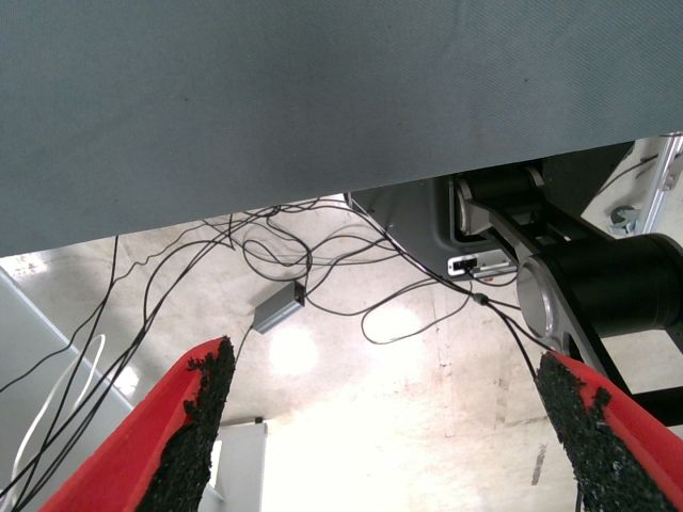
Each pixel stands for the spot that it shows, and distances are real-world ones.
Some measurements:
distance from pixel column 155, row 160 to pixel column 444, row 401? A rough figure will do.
Best guess: 2.04 m.
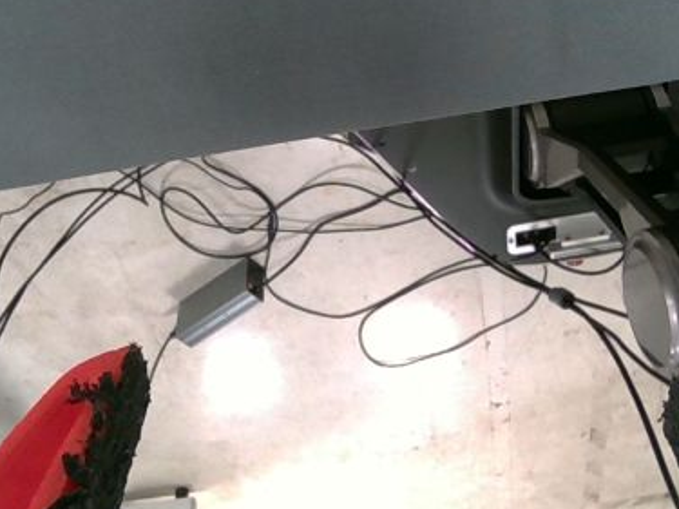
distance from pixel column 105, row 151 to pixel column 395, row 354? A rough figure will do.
Best guess: 1.50 m.
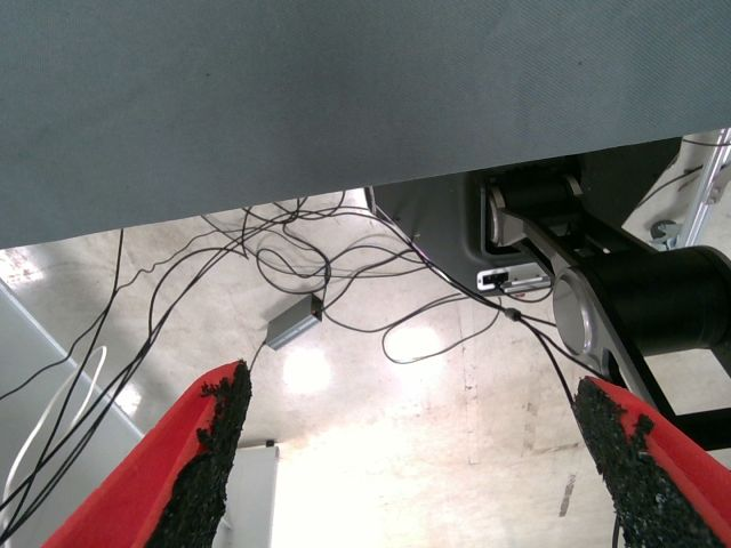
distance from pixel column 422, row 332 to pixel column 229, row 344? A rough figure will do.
Best guess: 0.69 m.
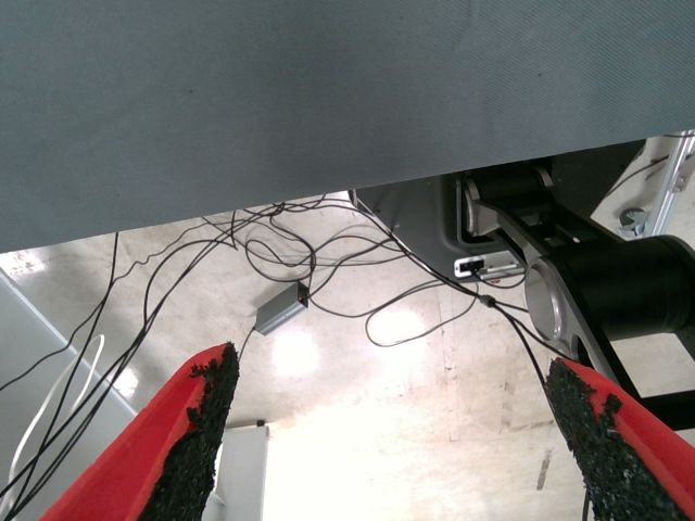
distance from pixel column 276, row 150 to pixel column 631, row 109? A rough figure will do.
Best guess: 0.18 m.
